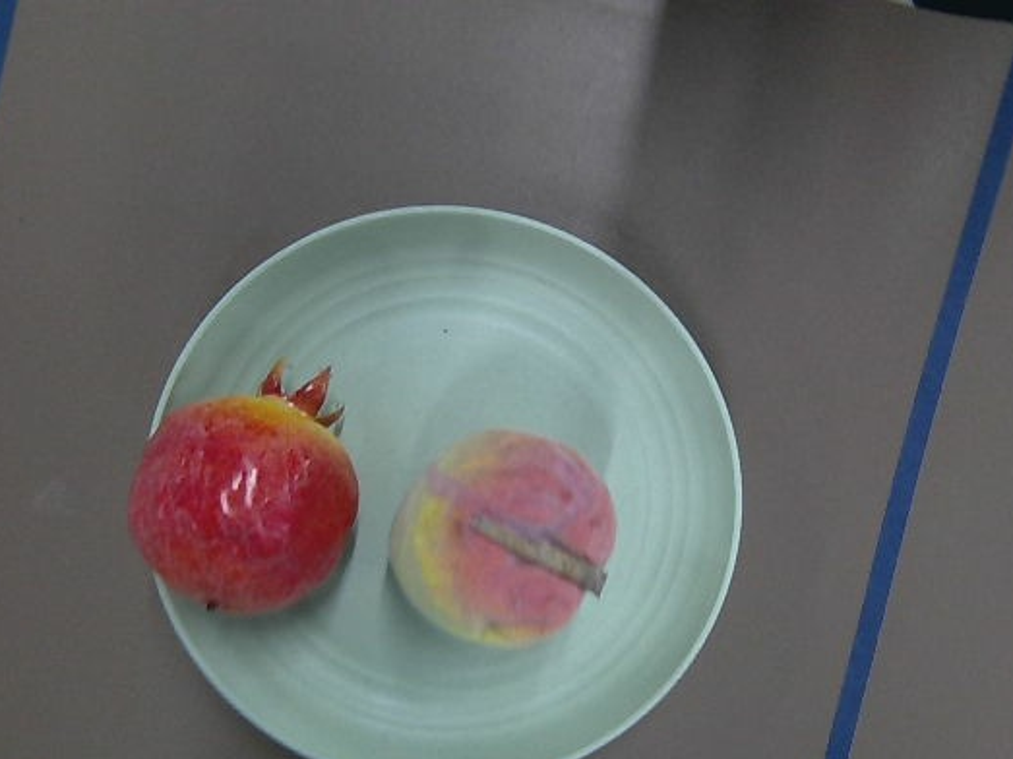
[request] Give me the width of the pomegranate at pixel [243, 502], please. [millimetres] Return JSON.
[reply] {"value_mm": 76}
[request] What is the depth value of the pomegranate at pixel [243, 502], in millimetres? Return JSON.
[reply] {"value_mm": 296}
